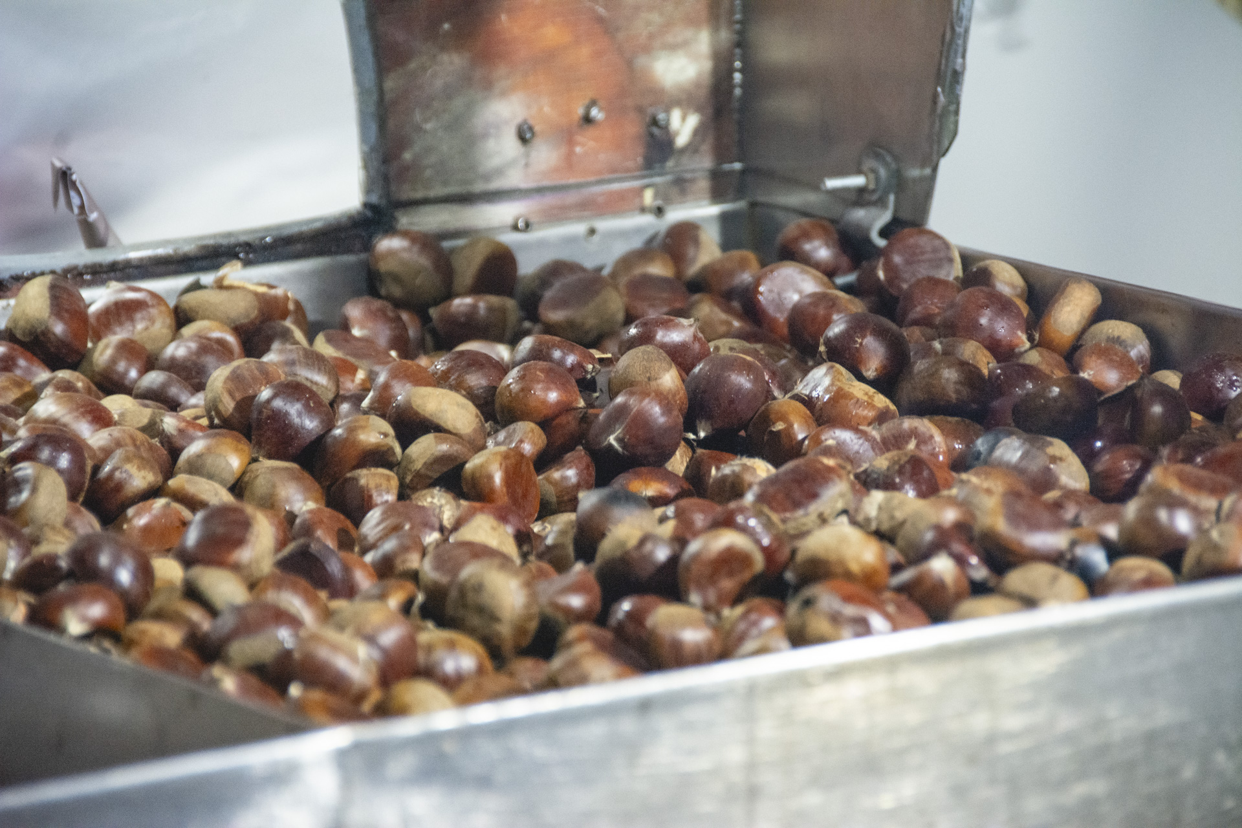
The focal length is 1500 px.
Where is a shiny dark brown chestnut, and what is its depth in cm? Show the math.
Location: (635, 431)
Endpoints: (592, 458), (676, 403)
Size in the image = √((676 - 592)² + (458 - 403)²) = 100 px
Actual size ≈ 3.1 cm
Distance from the camera = focal length × actual size / size in the image = 1500 × 3.1 / 100 = 46.5 cm
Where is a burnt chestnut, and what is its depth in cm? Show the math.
Location: (866, 347)
Endpoints: (823, 333), (908, 361)
Size in the image = √((908 - 823)² + (361 - 333)²) = 89 px
Actual size ≈ 3.1 cm
Distance from the camera = focal length × actual size / size in the image = 1500 × 3.1 / 89 = 52.2 cm
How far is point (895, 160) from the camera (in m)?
0.630
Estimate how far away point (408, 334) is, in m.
0.619
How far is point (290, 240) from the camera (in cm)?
63.1
